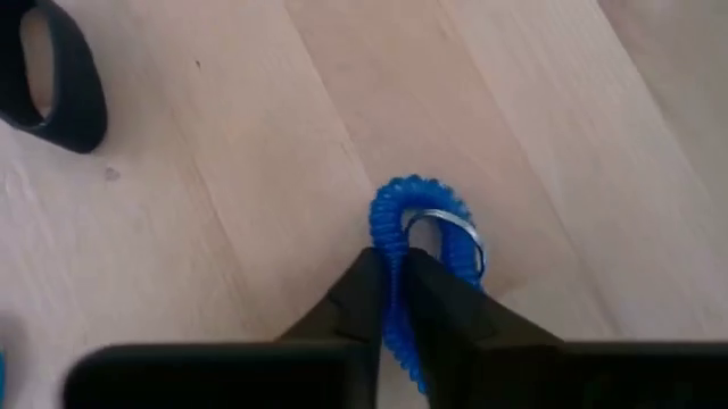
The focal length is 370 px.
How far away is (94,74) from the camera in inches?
4.28

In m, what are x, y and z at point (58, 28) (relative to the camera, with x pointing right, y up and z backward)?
(-0.087, 0.050, -0.104)

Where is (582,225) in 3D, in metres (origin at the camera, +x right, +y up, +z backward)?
(0.064, -0.006, -0.108)

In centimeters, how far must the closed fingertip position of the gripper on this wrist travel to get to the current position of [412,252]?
0.9

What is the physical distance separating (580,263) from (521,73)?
5.9cm

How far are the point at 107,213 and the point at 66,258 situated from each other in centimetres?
1.7

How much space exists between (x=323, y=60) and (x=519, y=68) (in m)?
0.06

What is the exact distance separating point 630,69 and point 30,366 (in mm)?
194

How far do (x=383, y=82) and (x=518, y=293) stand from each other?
0.07 metres

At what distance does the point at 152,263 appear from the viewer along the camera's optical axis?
10.5 cm

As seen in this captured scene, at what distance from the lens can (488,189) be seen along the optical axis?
10.8 cm

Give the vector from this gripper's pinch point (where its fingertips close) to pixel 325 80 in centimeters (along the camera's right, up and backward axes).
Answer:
(-2.2, 5.5, -0.1)

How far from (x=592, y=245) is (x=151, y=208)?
128mm

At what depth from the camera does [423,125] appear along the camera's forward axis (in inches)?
4.30

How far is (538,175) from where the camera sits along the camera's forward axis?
10.9 cm

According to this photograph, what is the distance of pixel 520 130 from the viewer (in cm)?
11.0

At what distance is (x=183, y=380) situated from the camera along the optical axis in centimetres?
3.5

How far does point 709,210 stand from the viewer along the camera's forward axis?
0.357 ft

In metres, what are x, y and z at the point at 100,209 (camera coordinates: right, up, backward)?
(-0.076, -0.002, -0.106)

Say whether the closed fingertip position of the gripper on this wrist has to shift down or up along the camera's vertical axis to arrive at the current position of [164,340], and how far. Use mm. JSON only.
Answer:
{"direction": "down", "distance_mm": 20}

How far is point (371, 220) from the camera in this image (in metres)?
0.10

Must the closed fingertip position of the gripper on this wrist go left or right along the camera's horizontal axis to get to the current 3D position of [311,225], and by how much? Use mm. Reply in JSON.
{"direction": "left", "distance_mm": 26}
